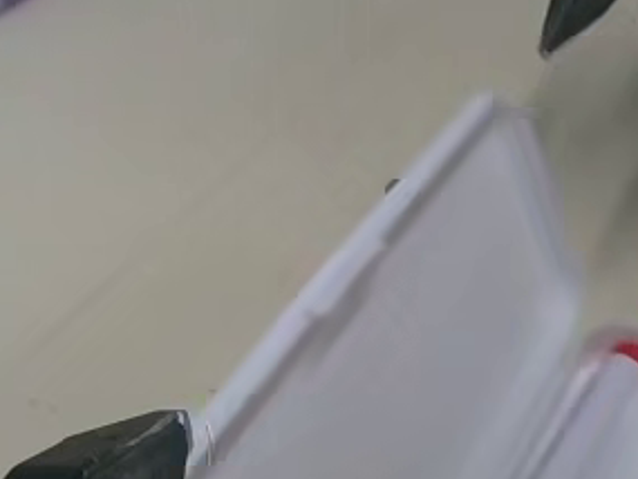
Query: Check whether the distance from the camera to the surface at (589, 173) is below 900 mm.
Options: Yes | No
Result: Yes
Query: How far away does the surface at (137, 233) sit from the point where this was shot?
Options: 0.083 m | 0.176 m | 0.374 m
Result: 0.374 m
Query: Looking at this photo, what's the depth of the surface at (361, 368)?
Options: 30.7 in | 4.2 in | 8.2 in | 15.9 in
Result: 8.2 in
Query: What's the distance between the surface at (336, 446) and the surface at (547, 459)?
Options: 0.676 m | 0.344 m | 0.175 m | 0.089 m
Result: 0.089 m
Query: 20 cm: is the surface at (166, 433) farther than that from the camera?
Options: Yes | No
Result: No
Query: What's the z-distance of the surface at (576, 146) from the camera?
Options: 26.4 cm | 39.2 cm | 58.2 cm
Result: 39.2 cm
